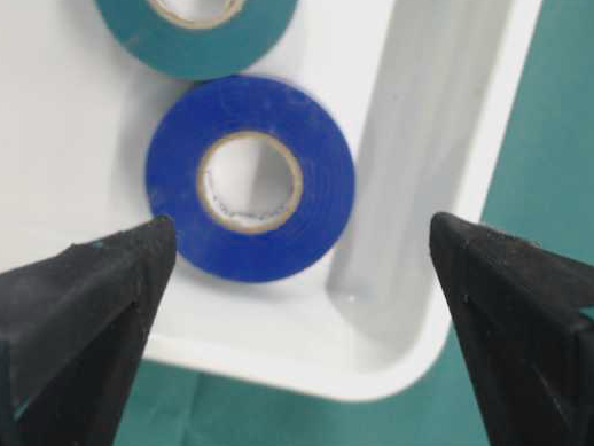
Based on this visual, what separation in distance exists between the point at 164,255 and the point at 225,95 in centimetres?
10.6

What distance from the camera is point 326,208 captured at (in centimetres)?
26.0

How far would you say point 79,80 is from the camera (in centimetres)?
27.1

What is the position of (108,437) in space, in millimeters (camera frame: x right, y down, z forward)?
(-33, 38, 128)

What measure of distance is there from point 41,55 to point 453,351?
196 millimetres

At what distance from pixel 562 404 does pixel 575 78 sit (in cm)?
19.2

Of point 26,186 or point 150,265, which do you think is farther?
point 26,186

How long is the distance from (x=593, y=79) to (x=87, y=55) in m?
0.187

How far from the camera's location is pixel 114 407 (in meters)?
0.131

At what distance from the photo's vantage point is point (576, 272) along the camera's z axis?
0.119 metres

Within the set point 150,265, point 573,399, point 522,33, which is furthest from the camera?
point 522,33

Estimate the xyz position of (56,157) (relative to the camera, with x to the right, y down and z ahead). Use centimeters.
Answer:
(-9.2, -2.5, 27.7)

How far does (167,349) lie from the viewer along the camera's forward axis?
25.0 cm

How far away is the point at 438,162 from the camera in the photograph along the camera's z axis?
25.5cm

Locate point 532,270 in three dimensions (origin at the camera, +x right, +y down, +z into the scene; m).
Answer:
(0.039, 0.008, 0.121)

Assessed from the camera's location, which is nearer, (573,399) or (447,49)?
(573,399)

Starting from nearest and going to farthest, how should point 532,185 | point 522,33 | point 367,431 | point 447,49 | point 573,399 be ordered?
point 573,399 → point 522,33 → point 447,49 → point 532,185 → point 367,431

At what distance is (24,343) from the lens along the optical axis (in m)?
0.093

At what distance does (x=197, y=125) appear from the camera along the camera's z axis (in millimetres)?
253

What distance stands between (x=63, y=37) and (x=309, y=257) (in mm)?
122

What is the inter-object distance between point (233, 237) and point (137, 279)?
0.124 metres

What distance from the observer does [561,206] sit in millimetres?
280
